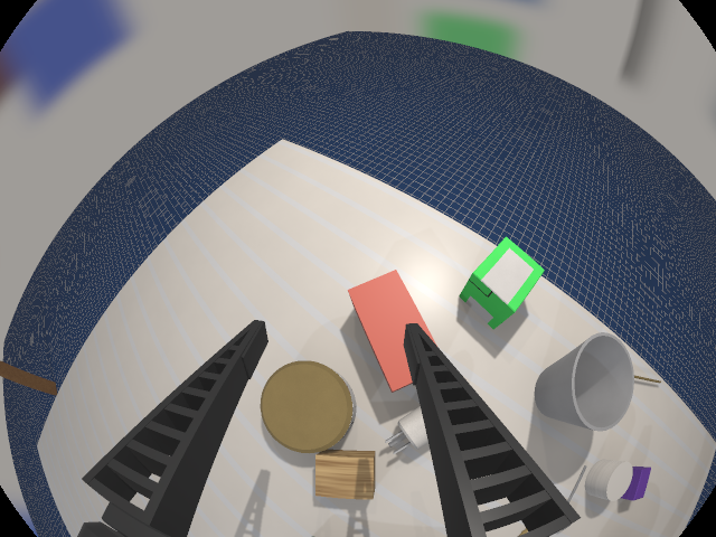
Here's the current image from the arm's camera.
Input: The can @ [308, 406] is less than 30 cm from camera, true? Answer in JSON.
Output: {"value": true}
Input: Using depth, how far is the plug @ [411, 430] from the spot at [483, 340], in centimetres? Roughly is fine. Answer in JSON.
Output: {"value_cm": 12}
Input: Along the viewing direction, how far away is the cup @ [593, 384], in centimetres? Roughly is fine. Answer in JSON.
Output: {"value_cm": 17}
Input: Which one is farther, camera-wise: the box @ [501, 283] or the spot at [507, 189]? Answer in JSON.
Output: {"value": "spot at [507, 189]"}
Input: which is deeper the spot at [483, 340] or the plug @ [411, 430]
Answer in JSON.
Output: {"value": "spot at [483, 340]"}
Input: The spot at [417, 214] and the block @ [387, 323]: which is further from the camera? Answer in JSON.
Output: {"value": "spot at [417, 214]"}
